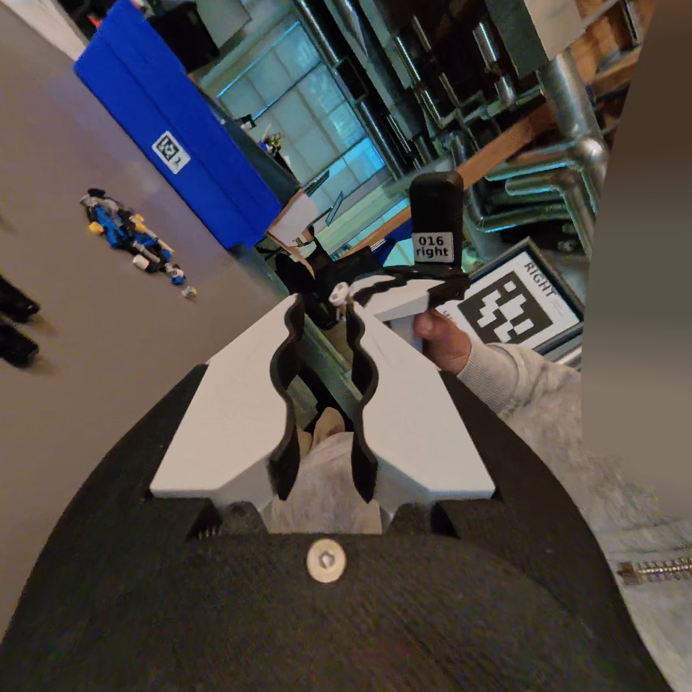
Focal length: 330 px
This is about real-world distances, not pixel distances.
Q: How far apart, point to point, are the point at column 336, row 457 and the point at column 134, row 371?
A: 16.4 centimetres
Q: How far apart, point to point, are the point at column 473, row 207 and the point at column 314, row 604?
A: 442.9 centimetres
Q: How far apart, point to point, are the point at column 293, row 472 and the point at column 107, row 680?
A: 4.3 centimetres
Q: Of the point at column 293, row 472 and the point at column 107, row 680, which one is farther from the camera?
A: the point at column 293, row 472
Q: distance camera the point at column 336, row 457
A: 27.2 centimetres
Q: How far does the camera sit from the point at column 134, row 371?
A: 17.2 centimetres
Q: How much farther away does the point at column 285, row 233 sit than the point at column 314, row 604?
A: 47.7 centimetres
